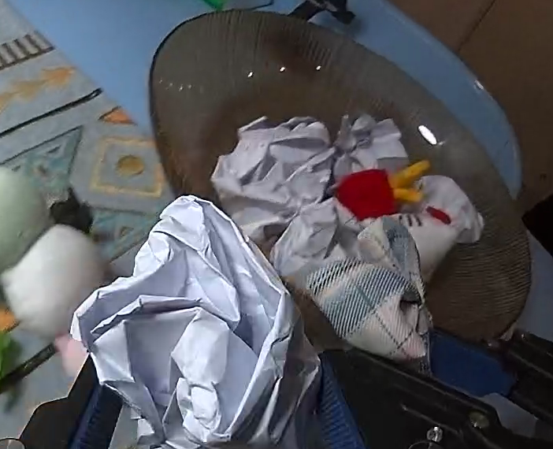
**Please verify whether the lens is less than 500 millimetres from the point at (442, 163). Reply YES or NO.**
YES

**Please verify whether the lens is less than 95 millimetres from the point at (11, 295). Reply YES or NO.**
NO

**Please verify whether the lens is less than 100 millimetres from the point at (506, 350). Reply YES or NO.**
NO

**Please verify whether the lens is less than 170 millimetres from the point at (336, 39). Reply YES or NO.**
NO

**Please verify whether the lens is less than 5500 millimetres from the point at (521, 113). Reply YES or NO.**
YES

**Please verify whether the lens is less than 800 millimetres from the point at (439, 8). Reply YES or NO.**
NO

